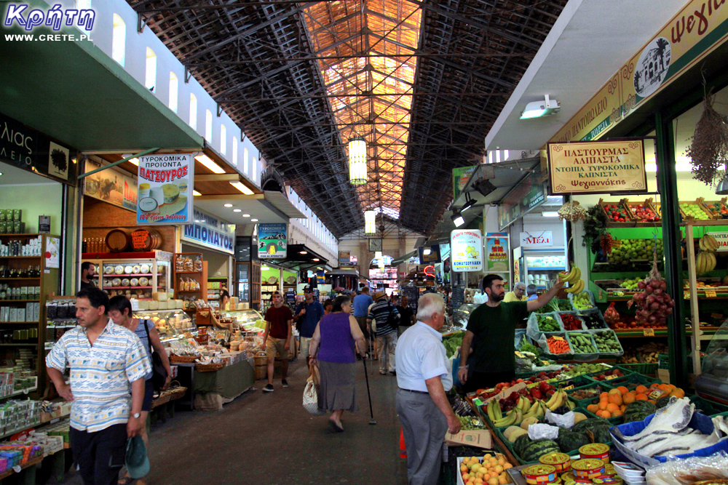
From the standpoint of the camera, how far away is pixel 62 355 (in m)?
3.18

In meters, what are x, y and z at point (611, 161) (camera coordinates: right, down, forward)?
(2.45, -0.80, 5.00)

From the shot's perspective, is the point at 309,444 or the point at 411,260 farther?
the point at 411,260

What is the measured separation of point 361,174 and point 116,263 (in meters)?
5.60

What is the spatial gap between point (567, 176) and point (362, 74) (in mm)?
12925

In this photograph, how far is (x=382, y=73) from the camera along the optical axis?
50.1ft

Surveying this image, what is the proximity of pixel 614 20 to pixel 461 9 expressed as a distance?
715cm

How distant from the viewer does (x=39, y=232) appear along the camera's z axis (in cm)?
738

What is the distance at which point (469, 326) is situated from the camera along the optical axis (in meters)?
4.65

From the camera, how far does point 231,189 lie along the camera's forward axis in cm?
1112

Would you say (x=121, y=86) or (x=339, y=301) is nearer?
(x=121, y=86)

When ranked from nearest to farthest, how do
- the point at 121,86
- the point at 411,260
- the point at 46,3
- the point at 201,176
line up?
the point at 46,3, the point at 121,86, the point at 201,176, the point at 411,260

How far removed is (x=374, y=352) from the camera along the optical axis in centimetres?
1427

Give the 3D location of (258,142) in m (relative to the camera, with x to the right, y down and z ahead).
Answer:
(-3.90, -3.73, 18.75)

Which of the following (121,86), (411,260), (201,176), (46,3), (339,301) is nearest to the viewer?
(46,3)

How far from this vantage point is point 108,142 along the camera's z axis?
722cm

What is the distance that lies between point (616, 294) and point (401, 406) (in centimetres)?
436

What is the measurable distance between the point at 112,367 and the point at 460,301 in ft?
44.4

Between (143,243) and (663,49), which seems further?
(143,243)

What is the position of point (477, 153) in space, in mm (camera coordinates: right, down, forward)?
(4318, -3388, 19281)

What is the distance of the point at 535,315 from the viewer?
6.69 m

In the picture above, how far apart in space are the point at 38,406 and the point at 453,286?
51.9 ft

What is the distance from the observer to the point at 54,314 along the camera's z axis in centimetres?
670
